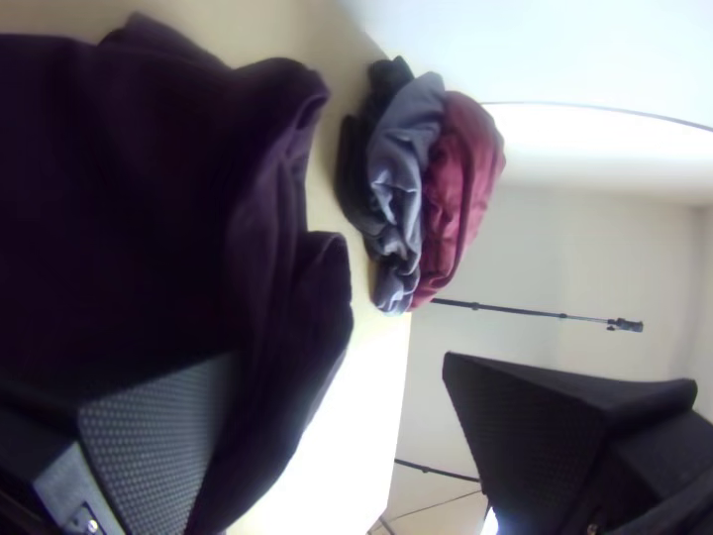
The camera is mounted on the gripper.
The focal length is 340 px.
In this image, the depth of the spot at pixel 360,167 is roughly 0.299 metres.
The depth of the spot at pixel 529,170 is 1.226 metres.
Measured point to point, the spot at pixel 588,210 and the spot at pixel 199,385 are 1.654 metres apart.
The depth of the spot at pixel 465,468 is 1.327 metres.
The spot at pixel 391,431 appears at a camera distance of 0.516 metres.
The spot at pixel 199,385 appears at a camera distance of 0.071 metres.
